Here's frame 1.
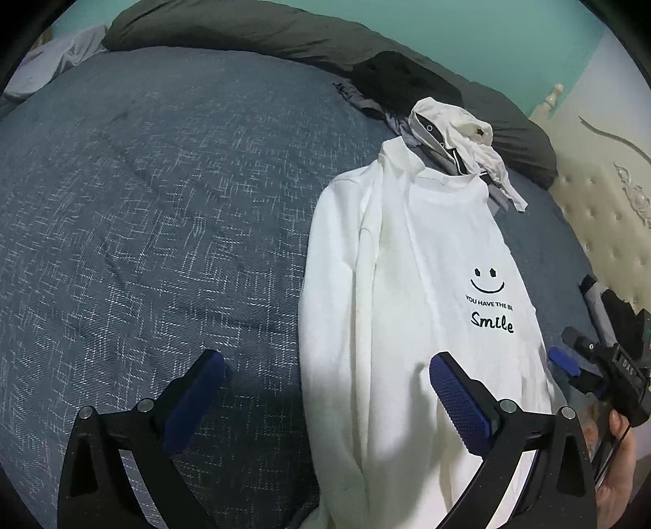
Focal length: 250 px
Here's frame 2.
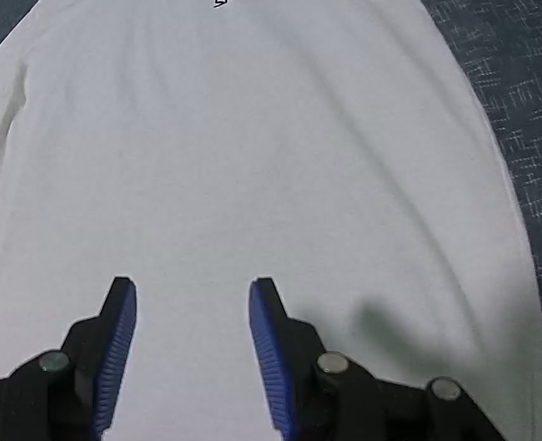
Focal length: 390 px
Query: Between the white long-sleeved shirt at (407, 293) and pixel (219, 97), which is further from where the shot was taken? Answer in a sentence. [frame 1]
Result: Pixel (219, 97) lies farther out.
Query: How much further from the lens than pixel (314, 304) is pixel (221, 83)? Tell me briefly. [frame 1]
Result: 15 centimetres more distance.
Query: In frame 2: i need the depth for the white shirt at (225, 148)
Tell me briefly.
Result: 23 centimetres, roughly.
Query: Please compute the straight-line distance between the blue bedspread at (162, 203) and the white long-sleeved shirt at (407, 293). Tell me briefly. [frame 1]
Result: Around 19 centimetres, point to point.
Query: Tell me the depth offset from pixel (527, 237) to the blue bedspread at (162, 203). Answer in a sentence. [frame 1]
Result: Depth difference is -26 centimetres.
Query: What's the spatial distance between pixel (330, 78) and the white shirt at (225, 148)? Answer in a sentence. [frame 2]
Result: They're about 8 centimetres apart.
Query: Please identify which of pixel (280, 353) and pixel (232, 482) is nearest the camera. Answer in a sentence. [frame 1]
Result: That would be pixel (232, 482).
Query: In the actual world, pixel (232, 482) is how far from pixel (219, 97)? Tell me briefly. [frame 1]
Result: roughly 41 centimetres
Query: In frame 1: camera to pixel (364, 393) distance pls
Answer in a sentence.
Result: It's 12 centimetres away.
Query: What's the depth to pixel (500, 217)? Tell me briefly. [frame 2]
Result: Approximately 16 centimetres.
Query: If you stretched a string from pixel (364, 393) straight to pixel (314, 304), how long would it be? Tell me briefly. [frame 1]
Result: Straight line: 6 centimetres.
